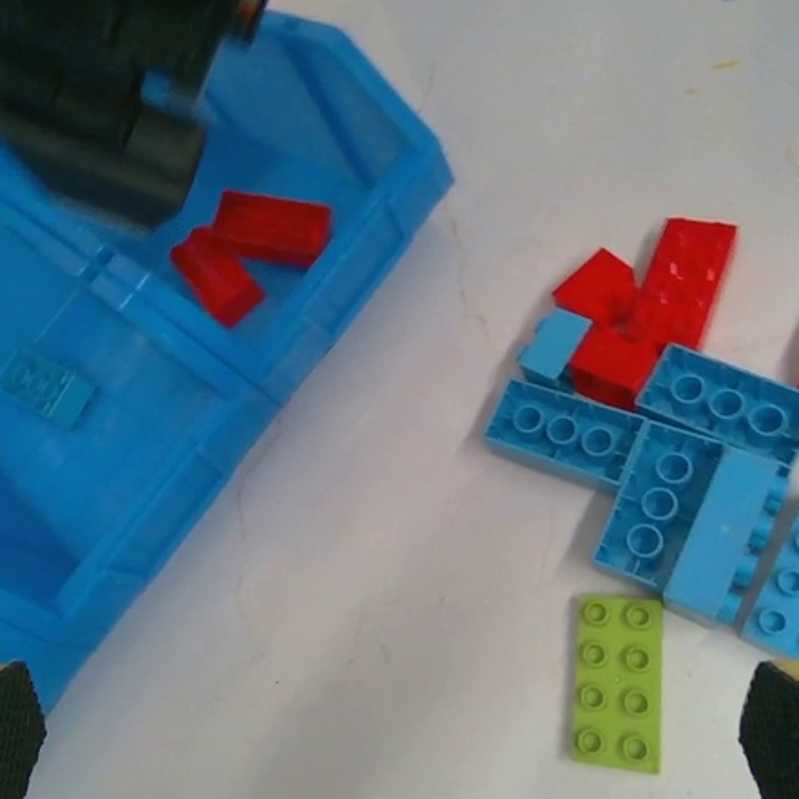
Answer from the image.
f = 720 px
the lime plate width across (cm) = 3
the lime plate depth (from camera) (cm) = 27
the lime plate major axis length (cm) = 6
